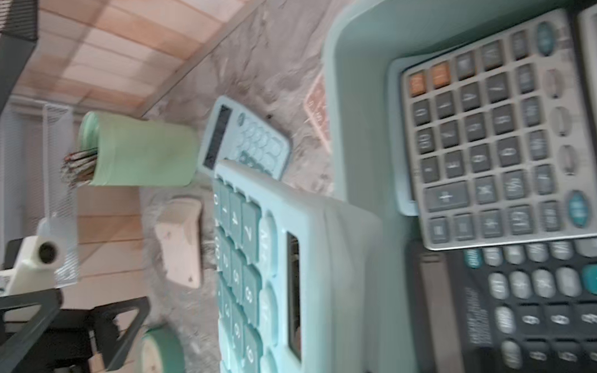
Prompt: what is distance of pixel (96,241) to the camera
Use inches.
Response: 33.9 inches

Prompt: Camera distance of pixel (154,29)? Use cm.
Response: 66.4 centimetres

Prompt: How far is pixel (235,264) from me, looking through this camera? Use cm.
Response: 15.8 centimetres

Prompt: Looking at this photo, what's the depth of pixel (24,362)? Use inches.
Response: 13.5 inches

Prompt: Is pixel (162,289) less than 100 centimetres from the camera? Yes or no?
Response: Yes

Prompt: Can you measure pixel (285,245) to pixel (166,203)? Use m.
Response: 0.752 metres

